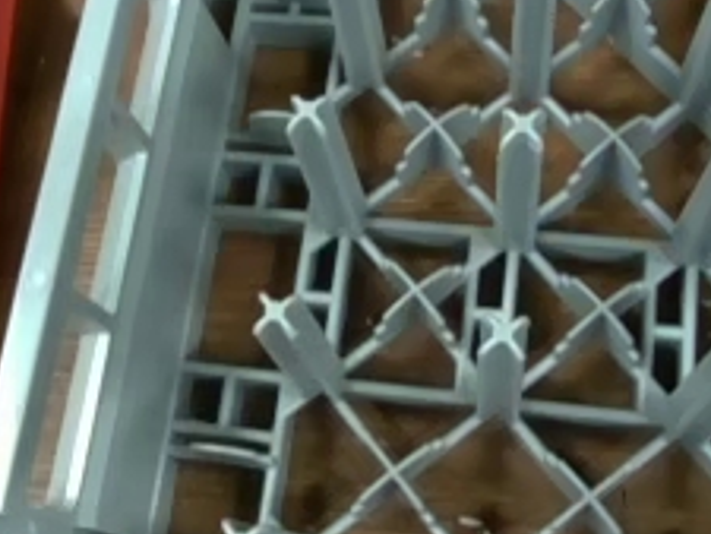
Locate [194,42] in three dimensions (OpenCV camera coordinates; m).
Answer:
(-0.049, -0.068, 0.310)

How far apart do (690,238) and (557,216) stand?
0.140 ft

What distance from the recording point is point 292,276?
1.078 feet

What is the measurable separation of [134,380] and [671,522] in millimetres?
156

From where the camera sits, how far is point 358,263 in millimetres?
322

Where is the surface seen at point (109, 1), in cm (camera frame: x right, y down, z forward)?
(-6.3, -6.8, 25.9)

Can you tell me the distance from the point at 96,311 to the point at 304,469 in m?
0.087

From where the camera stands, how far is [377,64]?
12.92 inches

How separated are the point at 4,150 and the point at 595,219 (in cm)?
20.5

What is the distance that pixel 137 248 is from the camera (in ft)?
0.923

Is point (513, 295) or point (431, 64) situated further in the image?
point (431, 64)

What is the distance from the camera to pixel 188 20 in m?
0.306

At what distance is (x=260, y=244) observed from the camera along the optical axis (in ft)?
1.094

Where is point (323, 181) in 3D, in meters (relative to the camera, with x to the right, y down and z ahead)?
(-0.009, -0.024, 0.284)

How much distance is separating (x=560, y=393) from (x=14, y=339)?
6.21 inches

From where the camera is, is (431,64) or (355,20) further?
(431,64)

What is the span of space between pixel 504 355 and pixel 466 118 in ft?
0.285

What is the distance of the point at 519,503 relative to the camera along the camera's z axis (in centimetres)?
29.9

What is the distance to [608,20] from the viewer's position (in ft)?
1.083

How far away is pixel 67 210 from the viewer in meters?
0.243
